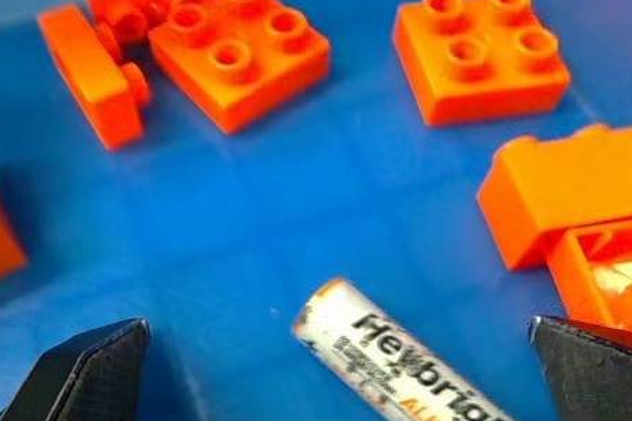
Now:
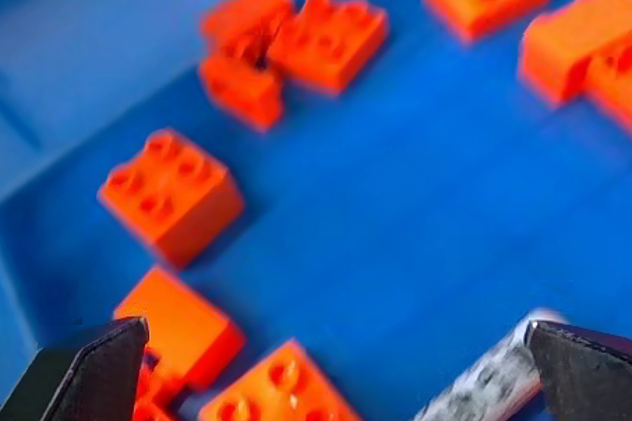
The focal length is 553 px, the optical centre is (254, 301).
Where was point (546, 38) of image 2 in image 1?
[521, 172]
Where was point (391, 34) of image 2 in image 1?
[329, 76]
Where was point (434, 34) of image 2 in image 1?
[386, 98]
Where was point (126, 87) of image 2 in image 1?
out of view
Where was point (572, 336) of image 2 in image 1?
on the gripper
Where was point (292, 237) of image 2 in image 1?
hidden
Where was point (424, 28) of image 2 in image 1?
[376, 85]
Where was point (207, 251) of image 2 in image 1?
out of view
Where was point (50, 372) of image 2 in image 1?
on the gripper
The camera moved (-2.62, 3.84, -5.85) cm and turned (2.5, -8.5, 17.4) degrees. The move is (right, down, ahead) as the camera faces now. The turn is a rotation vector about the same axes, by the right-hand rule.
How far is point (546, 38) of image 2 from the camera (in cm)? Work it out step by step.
Same point in image 1: (521, 172)
Lens distortion: small
Without the rotation = (521, 172) rotated by (-2.5, 8.5, -17.4) degrees = (572, 96)
Parallax in y = 96 − 38 = 58 px
Pixels from centre = 96 − 301 = -205 px
Depth = (focal length × move down − pixels from centre × move ahead) / parallax = (553 × 3.84 − (-205) × (-5.85)) / 58 = (2123.52 − 1199.25) / 58 = 924.27 / 58 = 15.9 cm
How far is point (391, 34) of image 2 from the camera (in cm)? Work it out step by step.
Same point in image 1: (329, 76)
Lens distortion: small
Without the rotation = (329, 76) rotated by (-2.5, 8.5, -17.4) degrees = (343, 74)
Parallax in x = 343 − 391 = -48 px
Pixels from centre = 343 − 254 = 89 px
Depth = (focal length × move right − pixels from centre × move ahead) / parallax = (553 × (-2.62) − 89 × (-5.85)) / (-48) = (-1448.86 − (-520.65)) / (-48) = -928.21 / (-48) = 19.3 cm
